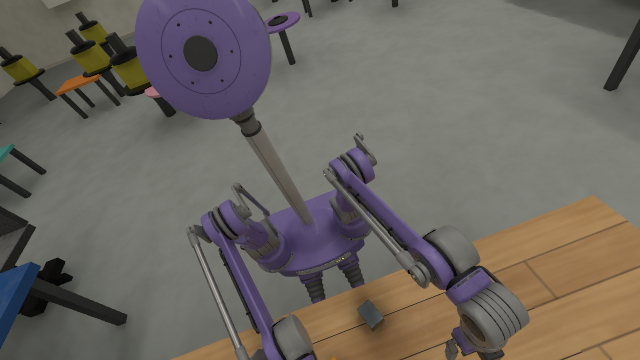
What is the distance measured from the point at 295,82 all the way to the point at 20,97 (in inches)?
306.50

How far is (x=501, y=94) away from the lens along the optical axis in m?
2.522

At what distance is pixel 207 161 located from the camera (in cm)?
302.5

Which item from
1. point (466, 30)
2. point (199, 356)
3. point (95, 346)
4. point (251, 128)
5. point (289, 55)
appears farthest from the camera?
point (289, 55)

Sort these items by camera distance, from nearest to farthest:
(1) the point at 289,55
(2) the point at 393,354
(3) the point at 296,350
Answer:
(3) the point at 296,350 → (2) the point at 393,354 → (1) the point at 289,55

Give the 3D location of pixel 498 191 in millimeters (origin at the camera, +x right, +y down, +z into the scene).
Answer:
(1213, 78, 1903)

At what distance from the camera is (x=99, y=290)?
2238 millimetres

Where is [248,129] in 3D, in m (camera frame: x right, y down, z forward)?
(-0.169, -0.119, 0.660)

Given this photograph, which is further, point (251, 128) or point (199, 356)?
point (199, 356)

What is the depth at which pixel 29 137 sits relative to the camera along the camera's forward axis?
16.114 ft

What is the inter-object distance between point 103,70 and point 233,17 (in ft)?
17.875

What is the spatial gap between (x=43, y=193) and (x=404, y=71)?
4635 millimetres

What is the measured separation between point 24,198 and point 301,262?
4374 millimetres

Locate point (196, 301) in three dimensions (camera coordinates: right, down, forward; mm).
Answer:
(-859, 845, 1949)

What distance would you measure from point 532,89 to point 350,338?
8.912 feet

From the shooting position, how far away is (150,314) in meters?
1.975

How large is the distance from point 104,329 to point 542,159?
3.330 metres

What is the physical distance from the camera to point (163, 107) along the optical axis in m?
3.882

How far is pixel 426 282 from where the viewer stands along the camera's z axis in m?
0.415

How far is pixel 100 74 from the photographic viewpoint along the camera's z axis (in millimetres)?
4526

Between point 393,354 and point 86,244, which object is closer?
point 393,354

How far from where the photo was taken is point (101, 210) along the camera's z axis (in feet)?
9.645

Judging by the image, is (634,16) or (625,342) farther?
(634,16)
